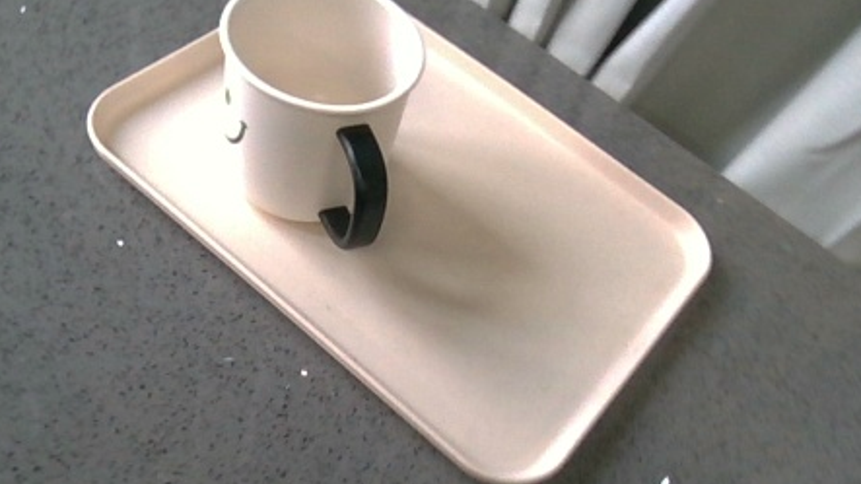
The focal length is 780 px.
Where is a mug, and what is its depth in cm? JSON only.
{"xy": [323, 67], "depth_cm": 35.4}
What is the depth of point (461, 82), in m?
0.421
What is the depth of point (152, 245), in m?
0.342
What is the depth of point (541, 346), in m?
0.354
